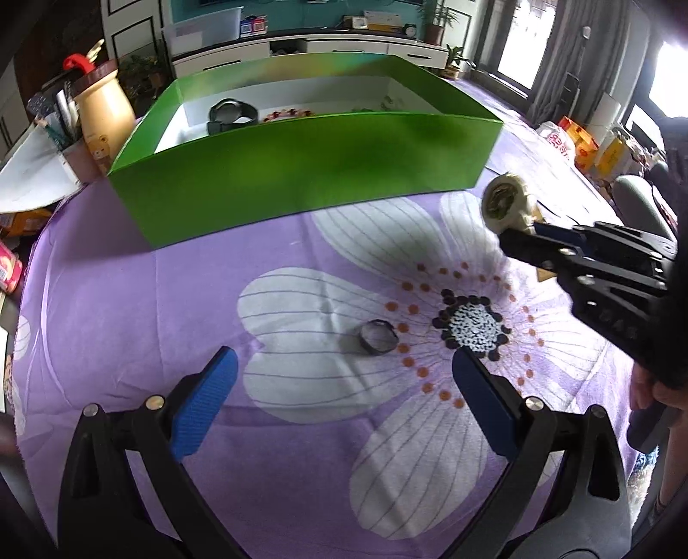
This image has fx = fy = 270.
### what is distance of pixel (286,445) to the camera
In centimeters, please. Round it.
10 cm

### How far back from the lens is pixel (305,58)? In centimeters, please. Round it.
23 cm

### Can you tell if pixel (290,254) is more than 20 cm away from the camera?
no

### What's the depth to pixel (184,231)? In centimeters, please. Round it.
16 cm

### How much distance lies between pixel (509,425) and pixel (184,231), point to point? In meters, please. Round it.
0.20 m

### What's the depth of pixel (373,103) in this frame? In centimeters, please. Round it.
29 cm

